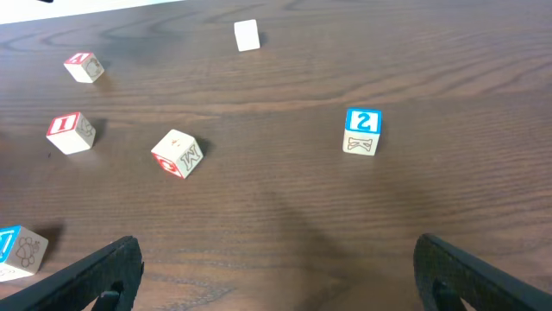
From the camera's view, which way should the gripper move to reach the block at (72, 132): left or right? Left
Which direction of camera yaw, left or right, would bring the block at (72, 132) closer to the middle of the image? Left
